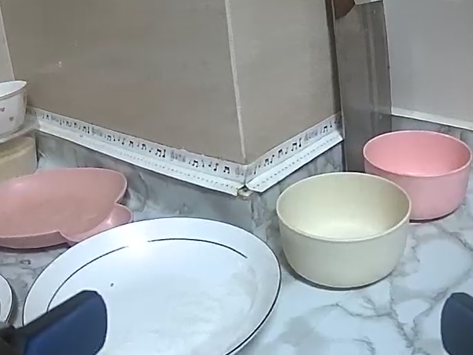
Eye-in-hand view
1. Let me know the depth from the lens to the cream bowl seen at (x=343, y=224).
Approximately 48.2 centimeters.
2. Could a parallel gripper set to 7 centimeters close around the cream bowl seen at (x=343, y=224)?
No.
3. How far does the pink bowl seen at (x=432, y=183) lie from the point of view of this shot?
Approximately 46.5 centimeters.
